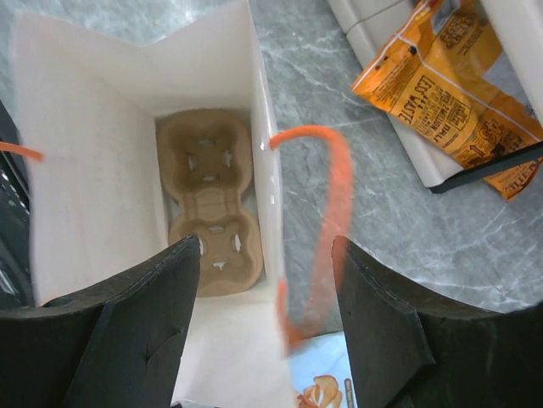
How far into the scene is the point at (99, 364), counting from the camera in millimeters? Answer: 68
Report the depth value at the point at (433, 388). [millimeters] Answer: 60
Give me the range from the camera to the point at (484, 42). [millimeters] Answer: 375
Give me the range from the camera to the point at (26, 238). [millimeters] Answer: 405
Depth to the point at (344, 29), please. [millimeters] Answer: 429
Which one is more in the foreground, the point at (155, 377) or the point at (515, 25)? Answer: point at (155, 377)
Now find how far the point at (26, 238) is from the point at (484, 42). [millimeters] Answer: 589
